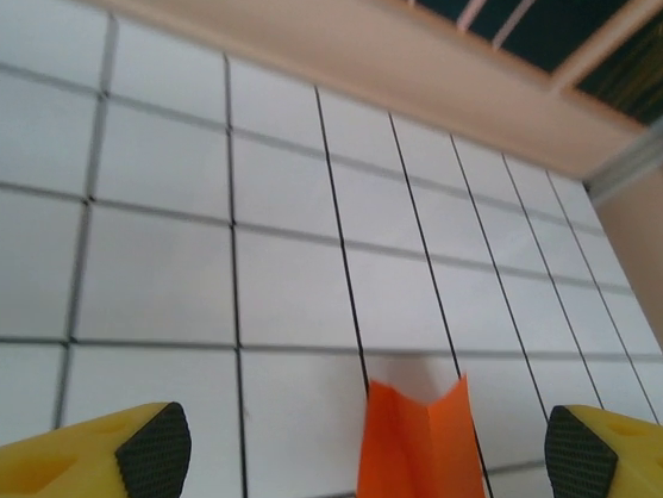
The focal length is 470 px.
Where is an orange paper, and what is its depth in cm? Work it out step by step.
Position in the image: (419, 474)
Opposite edges: (361, 456), (477, 456)
Size in pixels = 477 − 361 = 116 px
Actual size ≈ 8.2 cm
Distance from the camera = focal length × actual size ÷ size in pixels = 470 × 8.2 ÷ 116 = 33.2 cm
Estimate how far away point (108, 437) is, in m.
0.075
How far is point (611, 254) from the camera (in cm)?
70.3
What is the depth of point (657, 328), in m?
0.715
